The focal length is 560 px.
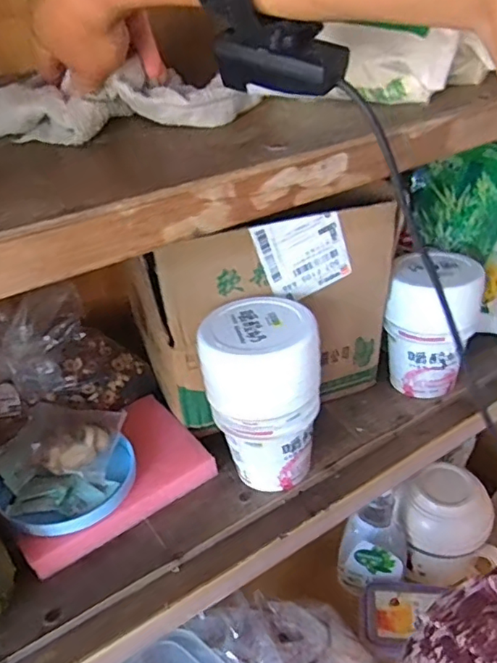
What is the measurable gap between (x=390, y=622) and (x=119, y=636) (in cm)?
37.1

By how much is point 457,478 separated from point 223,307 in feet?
1.41

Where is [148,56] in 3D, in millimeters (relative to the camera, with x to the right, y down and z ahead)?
(-70, -194, 422)

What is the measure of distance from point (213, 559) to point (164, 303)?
21.8 centimetres

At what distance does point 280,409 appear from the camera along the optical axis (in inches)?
17.83

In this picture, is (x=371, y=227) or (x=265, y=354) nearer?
(x=265, y=354)

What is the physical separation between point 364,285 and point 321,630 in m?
0.39

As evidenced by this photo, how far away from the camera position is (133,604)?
1.400 feet

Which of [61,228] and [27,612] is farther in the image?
[27,612]

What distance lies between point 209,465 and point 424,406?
240mm

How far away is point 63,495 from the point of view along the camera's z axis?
0.47 m

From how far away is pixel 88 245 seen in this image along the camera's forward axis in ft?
0.95

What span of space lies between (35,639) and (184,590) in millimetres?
114

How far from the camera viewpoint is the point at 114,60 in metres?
0.37

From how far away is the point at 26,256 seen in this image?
27.4 centimetres

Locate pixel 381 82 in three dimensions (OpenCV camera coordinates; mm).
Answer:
(99, -183, 433)

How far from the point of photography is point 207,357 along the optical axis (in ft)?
1.45

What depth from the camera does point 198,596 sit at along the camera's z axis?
0.43 m

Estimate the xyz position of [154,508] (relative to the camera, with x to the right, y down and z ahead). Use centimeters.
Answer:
(-8.5, 16.0, 49.7)

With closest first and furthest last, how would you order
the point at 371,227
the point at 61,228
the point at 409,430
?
the point at 61,228 < the point at 371,227 < the point at 409,430

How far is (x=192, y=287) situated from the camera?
1.551ft

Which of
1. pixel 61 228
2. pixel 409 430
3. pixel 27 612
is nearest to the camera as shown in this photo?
pixel 61 228
